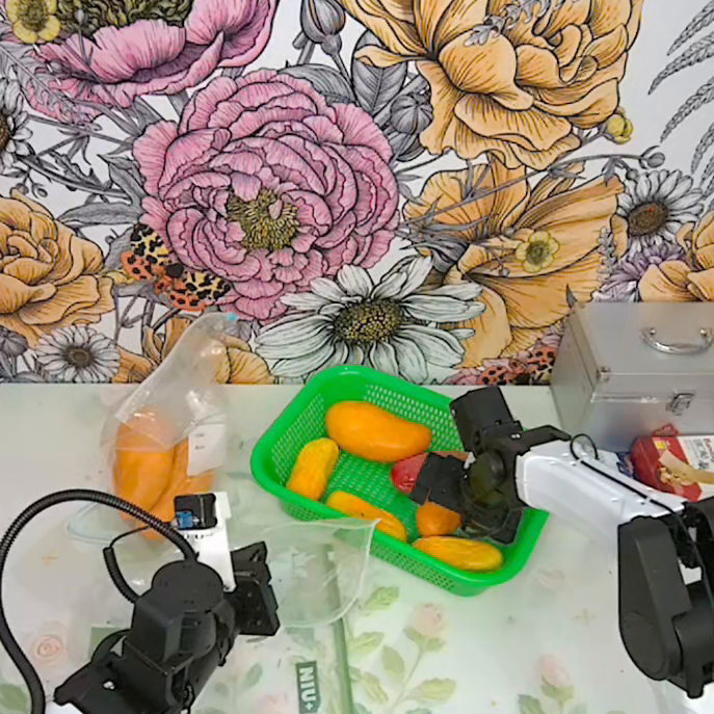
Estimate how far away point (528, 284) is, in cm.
112.3
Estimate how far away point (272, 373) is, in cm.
126.2
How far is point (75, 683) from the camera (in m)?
0.607
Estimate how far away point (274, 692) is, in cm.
92.9
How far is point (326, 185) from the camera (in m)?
1.010
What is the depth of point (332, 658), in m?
0.961
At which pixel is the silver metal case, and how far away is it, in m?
(705, 368), 1.077 m
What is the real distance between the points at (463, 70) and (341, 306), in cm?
35.5
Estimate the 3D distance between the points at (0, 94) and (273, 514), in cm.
61.0
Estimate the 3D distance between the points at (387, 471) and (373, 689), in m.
0.328
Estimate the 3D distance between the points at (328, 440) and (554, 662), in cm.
42.5
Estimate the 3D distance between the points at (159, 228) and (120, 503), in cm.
51.9
